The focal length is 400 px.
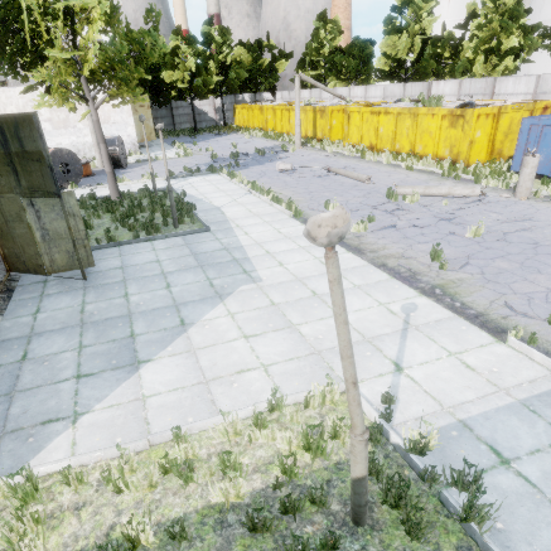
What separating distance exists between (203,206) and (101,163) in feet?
52.5

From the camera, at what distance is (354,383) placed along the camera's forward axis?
3204mm

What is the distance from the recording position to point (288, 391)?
19.8 ft

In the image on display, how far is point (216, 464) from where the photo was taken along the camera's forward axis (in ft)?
15.7

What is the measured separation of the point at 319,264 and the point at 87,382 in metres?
6.37

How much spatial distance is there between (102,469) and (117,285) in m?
6.25

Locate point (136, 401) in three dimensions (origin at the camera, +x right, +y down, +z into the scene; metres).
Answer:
(-2.15, 1.96, 5.93)

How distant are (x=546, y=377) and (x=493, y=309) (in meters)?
2.15

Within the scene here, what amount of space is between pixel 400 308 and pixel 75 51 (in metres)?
14.5

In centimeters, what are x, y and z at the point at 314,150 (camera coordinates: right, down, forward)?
(271, -876, 3036)

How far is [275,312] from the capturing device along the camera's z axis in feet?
27.5

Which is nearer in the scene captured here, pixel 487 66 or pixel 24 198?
pixel 24 198

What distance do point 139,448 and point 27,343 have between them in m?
4.20

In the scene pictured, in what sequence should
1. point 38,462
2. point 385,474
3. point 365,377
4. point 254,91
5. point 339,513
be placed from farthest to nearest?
point 254,91 → point 365,377 → point 38,462 → point 385,474 → point 339,513

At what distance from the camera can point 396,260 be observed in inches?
420

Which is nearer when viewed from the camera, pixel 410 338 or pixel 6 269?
pixel 410 338

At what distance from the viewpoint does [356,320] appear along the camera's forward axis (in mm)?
7928

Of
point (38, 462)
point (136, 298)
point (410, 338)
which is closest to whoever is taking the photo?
point (38, 462)

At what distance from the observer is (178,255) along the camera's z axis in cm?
1184

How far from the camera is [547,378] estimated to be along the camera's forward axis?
6121mm

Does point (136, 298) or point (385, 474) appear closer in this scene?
point (385, 474)

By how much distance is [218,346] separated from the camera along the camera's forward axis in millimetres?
7287

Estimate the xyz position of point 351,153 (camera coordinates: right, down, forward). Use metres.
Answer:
(4.75, -7.64, 27.19)
